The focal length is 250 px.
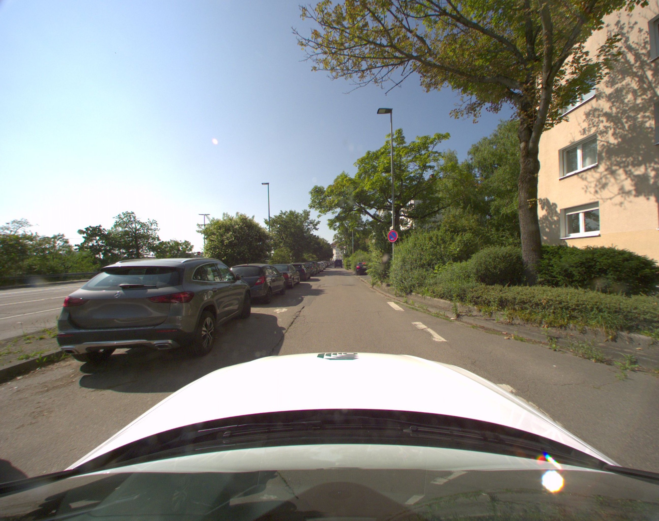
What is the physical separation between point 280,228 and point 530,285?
3054 centimetres

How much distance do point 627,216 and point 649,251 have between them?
1406 mm

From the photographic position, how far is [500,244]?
7.10 meters

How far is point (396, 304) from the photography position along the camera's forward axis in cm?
857

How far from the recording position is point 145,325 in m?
3.44

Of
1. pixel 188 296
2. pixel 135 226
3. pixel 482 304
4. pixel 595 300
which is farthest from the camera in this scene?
pixel 135 226

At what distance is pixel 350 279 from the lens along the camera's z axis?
2056cm

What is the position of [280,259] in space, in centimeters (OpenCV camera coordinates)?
(-588, 0, 2711)

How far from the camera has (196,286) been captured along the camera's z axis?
410 cm

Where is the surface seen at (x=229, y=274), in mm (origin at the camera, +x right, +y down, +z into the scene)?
(-2592, 370, 6086)

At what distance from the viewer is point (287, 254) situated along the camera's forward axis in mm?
27166

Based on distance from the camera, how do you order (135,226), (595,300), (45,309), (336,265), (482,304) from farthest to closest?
1. (336,265)
2. (135,226)
3. (45,309)
4. (482,304)
5. (595,300)

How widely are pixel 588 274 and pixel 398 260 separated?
252 inches

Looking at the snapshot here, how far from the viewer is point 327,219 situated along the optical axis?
1759 centimetres

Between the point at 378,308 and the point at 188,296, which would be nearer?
the point at 188,296

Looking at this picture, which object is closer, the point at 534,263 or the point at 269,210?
the point at 534,263

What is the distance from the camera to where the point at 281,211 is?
29547 mm

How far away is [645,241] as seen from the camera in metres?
8.42

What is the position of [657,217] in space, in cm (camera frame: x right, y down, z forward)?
(1068, -135, 815)

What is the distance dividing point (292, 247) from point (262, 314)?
2321 centimetres

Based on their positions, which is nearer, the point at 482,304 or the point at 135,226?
the point at 482,304

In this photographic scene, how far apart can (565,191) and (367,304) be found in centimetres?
1066

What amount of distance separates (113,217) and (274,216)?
29.4 metres
